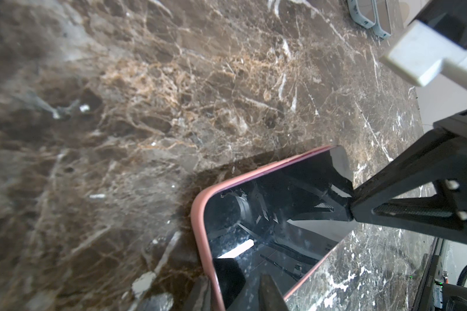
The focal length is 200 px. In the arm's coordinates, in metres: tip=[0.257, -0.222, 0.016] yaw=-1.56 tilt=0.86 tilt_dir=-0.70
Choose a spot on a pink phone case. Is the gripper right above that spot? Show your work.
Pink phone case: at (198, 218)
Going straight down, the gripper lands at: (231, 288)
Gap right in the picture ≈ -0.018 m
Gap up in the picture ≈ 0.031 m
Picture right, in the arm's axes = (cos(yaw), sin(yaw)) = (cos(-1.56), sin(-1.56)) = (0.011, -1.000)
Picture up, in the arm's axes = (-sin(yaw), cos(yaw)) = (1.000, 0.011)
Move = gap right * picture right + gap up * picture up = -0.018 * (0.011, -1.000) + 0.031 * (1.000, 0.011) = (0.031, 0.018) m
New position = tip + move = (0.257, -0.222) + (0.031, 0.018) = (0.288, -0.204) m
Length of the move = sqrt(0.031^2 + 0.018^2) = 0.036 m
Lined up (within 0.02 m)? 0.036 >= 0.02, so no
